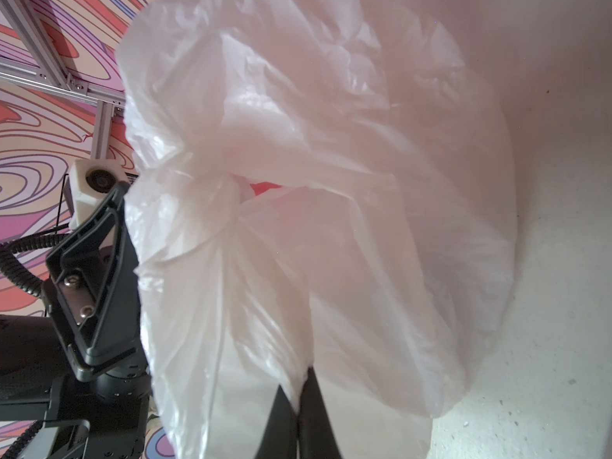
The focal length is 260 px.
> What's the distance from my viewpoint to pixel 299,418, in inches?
The camera sees pixel 299,418 at a depth of 2.7 in.
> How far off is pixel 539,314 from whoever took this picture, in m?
The camera is separated from pixel 539,314 by 0.162 m.
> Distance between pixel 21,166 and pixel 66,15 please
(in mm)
distance from pixel 21,166 to pixel 66,15 is roughly 336 mm
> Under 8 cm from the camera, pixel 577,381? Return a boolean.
false
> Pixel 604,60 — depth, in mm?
Relative to the camera, pixel 604,60 sits at a depth of 149 mm.
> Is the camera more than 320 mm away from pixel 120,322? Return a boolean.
false
